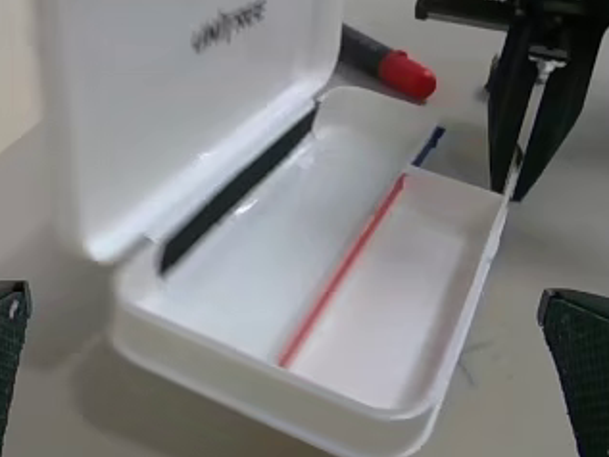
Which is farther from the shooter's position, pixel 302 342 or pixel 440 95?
pixel 440 95

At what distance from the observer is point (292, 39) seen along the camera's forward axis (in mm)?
302

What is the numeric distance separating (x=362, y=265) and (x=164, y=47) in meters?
0.103

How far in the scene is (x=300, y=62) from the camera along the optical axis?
31.9 centimetres

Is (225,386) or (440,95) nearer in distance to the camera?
(225,386)

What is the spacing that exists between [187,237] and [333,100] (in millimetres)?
122

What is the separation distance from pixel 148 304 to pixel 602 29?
19.5 centimetres

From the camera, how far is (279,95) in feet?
1.011

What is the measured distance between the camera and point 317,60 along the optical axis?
0.330 meters

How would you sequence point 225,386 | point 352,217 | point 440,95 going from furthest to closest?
point 440,95 → point 352,217 → point 225,386

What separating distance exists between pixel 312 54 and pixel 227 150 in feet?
0.252

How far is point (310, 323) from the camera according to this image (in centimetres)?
23.8

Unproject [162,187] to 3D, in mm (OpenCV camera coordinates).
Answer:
(-45, -13, 239)

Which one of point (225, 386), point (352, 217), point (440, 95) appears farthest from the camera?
point (440, 95)

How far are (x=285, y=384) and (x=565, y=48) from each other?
0.184m

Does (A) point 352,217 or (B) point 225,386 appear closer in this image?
(B) point 225,386

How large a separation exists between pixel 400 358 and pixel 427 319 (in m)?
0.021

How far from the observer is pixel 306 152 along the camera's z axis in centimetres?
32.8

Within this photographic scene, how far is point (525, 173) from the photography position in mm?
315

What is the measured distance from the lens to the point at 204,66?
242 millimetres

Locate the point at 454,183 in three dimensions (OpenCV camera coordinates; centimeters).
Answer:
(5.6, -1.7, 29.5)

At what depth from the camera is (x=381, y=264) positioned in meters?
0.269

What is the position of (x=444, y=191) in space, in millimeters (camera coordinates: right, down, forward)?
(52, -14, 296)
